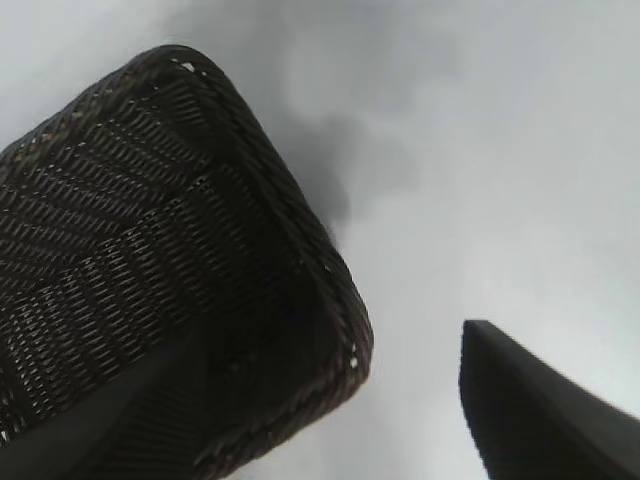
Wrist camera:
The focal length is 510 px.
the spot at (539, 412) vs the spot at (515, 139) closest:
The spot at (539, 412)
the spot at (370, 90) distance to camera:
32 cm
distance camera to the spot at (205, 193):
32 cm
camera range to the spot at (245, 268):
31 cm
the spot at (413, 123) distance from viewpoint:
31 cm
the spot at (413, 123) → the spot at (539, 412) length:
24 cm
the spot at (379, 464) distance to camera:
30 cm
